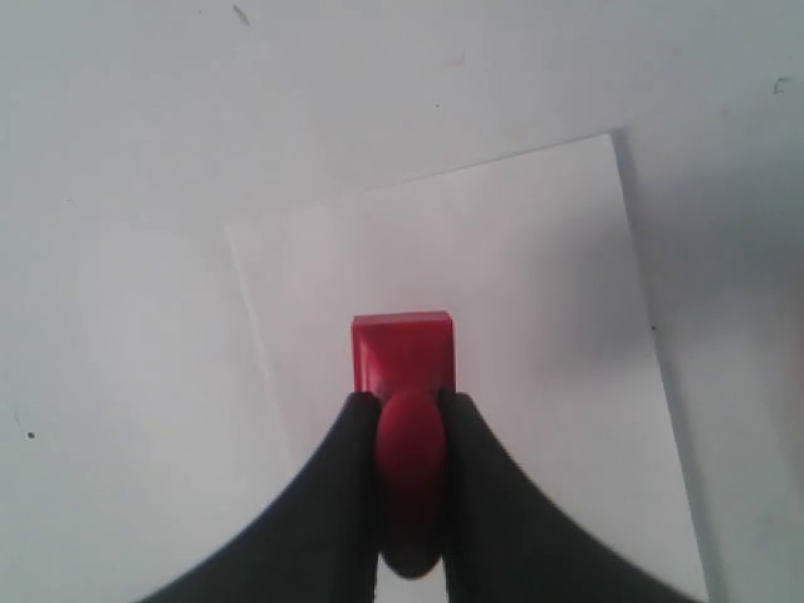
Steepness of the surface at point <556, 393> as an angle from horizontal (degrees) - 0°
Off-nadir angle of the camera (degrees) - 5°
